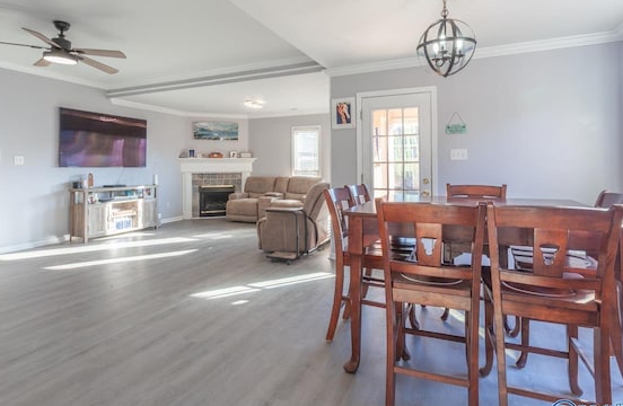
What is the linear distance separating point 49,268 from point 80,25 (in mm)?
2629

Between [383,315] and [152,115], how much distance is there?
6.45m

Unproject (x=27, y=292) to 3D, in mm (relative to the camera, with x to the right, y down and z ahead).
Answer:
(-2531, 800, 3186)

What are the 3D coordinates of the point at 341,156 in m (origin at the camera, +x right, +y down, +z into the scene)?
(0.37, -0.58, 4.59)

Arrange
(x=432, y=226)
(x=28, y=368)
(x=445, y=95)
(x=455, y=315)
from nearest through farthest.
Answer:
(x=432, y=226)
(x=28, y=368)
(x=455, y=315)
(x=445, y=95)

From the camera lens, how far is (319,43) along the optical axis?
3.66m

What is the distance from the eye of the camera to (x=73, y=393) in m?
1.75

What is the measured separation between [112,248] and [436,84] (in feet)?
15.6

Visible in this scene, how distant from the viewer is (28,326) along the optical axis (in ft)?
8.14

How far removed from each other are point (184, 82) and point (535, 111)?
4.66 meters

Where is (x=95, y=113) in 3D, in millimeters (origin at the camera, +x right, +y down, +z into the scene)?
(-3589, -1489, 5975)

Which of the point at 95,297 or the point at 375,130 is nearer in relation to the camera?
the point at 95,297

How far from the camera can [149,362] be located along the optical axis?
2055 millimetres

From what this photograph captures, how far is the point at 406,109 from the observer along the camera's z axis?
426 cm

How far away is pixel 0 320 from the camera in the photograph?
8.41 feet

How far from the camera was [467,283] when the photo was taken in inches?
66.3

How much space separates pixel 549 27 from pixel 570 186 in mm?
1510

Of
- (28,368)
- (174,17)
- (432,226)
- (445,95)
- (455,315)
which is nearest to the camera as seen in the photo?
(432,226)

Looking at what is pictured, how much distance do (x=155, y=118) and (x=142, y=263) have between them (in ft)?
13.6

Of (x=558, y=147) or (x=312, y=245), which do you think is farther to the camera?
(x=312, y=245)

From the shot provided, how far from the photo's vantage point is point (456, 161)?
13.4 ft

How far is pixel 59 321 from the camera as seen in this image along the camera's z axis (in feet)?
8.42
